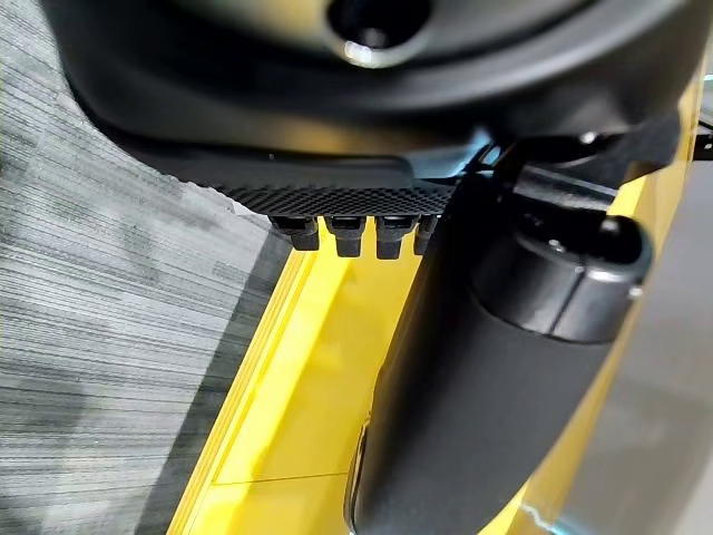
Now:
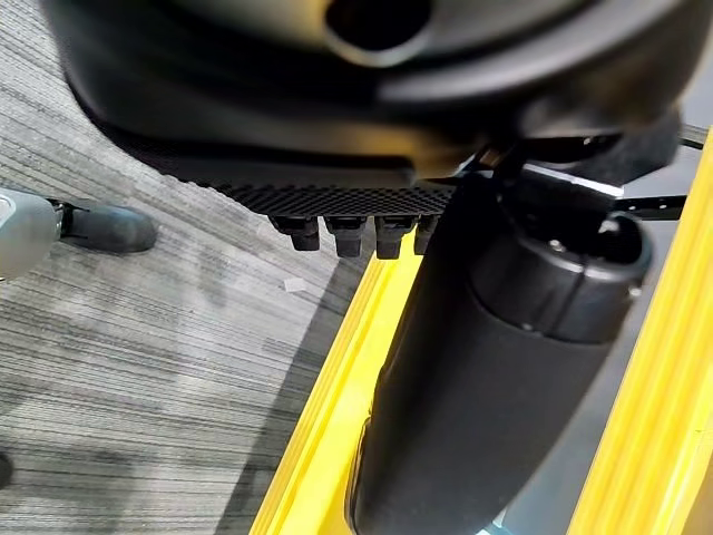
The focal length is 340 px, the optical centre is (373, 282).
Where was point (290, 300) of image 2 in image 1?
[240, 225]
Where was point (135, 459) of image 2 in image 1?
[83, 377]
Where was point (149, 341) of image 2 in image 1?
[91, 256]
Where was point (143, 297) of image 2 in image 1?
[81, 208]
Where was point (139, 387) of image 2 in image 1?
[82, 303]
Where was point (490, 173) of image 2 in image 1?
on the gripper
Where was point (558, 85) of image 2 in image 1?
on the gripper
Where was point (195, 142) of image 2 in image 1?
on the gripper
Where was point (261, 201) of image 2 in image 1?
on the gripper
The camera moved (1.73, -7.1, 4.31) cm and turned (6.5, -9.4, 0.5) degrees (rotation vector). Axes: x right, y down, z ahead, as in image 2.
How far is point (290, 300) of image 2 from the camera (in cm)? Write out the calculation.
In image 1: (240, 225)
Lens distortion: small
With the camera's turn undone = (240, 225) rotated by (-6.5, 9.4, -0.5) degrees = (302, 267)
Disparity in y = 267 − 300 = -33 px
Pixels from centre = 267 − 282 = -15 px
Depth = (focal length × move down − pixels from centre × move ahead) ÷ disparity = (340 × (-7.1) − (-15) × 4.31) ÷ (-33) = (-2414 − (-64.65)) ÷ (-33) = -2349.35 ÷ (-33) = 71.2 cm
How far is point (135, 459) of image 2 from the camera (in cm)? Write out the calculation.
In image 1: (83, 377)
Lens distortion: small
With the camera's turn undone = (83, 377) rotated by (-6.5, 9.4, -0.5) degrees = (161, 409)
Disparity in y = 409 − 459 = -50 px
Pixels from centre = 409 − 282 = 127 px
Depth = (focal length × move down − pixels from centre × move ahead) ÷ disparity = (340 × (-7.1) − 127 × 4.31) ÷ (-50) = (-2414 − 547.37) ÷ (-50) = -2961.37 ÷ (-50) = 59.2 cm
